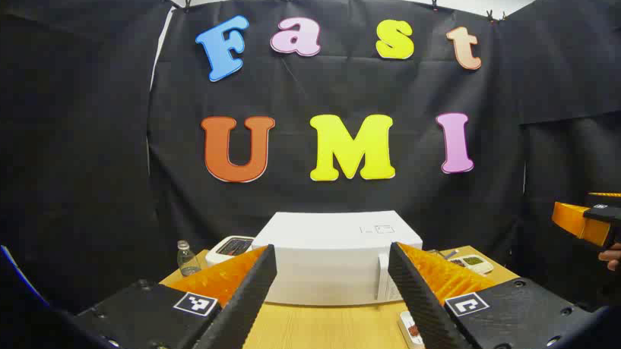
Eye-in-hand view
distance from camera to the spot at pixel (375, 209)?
942 millimeters.
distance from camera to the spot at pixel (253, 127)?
936 millimeters.
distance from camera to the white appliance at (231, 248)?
669 millimeters.
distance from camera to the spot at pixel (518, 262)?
840 millimeters.
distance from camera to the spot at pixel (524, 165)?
841 millimeters.
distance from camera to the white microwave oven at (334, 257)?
518 millimeters.
